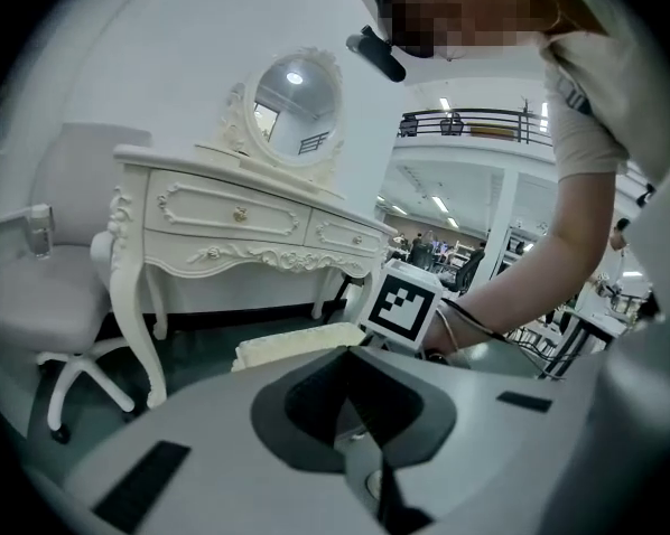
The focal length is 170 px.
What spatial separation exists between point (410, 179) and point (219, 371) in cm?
493.7

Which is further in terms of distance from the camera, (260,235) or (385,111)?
(385,111)

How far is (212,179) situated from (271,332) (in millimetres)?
898

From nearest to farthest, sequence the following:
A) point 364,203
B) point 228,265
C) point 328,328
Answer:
point 228,265 → point 328,328 → point 364,203

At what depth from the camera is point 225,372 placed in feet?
2.061

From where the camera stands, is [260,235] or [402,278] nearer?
[402,278]

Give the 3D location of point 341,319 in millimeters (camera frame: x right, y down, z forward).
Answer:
(47, 416, 1323)

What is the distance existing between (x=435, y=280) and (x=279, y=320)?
108.9 cm

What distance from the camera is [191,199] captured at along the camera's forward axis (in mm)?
263

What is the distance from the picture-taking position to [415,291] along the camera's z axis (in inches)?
5.95

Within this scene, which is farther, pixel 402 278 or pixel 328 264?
pixel 328 264

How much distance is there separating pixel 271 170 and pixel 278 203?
31.9 cm

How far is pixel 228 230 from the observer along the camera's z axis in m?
0.343

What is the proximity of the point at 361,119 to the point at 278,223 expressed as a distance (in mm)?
975

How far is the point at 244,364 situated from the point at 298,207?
0.399m

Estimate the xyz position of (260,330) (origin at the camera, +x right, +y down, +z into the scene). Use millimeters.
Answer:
(-443, 378, 941)

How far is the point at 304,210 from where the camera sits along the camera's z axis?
0.466 meters

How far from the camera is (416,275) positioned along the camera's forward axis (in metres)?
0.162

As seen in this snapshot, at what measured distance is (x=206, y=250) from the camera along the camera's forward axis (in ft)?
1.065

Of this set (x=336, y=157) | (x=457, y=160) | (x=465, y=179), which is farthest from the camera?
(x=465, y=179)

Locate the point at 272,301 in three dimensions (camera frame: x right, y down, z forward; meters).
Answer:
(-0.389, 0.215, 1.027)

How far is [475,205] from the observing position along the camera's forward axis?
3601mm

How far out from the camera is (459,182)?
2.955 metres
